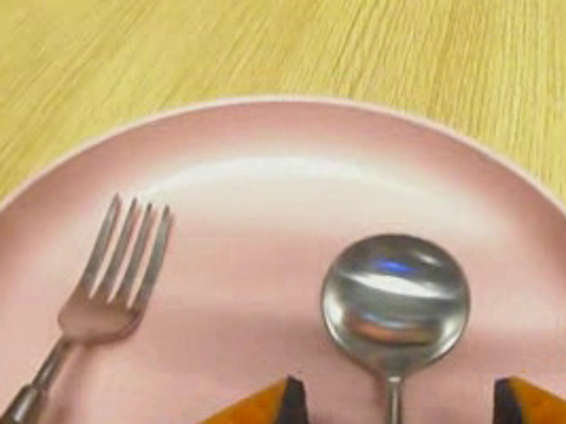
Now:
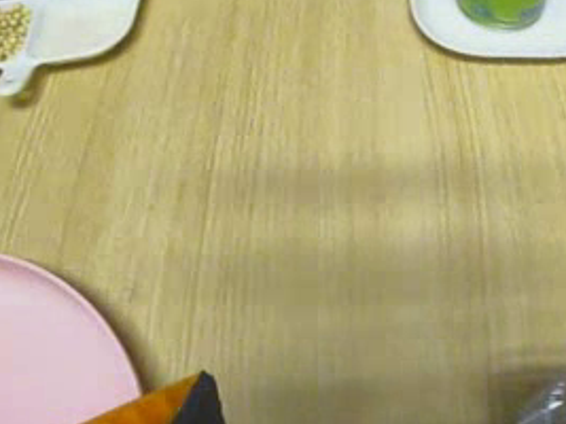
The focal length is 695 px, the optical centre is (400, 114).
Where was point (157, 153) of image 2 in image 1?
[543, 59]
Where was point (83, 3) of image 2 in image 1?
out of view
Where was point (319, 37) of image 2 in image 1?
out of view
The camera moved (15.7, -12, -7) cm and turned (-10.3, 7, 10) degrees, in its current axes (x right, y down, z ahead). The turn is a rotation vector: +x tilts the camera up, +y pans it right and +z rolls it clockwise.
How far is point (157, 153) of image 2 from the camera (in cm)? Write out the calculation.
Same point in image 1: (543, 59)
Lens distortion: too large to triangulate
Estimated depth: about 38.4 cm
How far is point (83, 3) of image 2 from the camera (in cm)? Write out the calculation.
Same point in image 1: out of view, so can't triangulate
Estimated depth: about 44.3 cm
